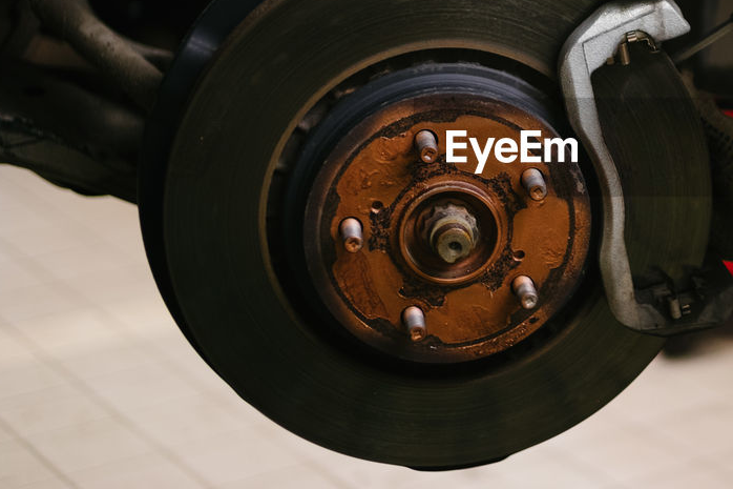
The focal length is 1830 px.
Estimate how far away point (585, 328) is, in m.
1.15
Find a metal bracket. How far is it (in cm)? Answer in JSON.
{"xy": [589, 123], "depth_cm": 108.9}
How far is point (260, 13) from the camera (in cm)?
107.0
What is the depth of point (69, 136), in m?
1.24
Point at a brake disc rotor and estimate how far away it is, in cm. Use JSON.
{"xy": [359, 159], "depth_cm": 106.7}
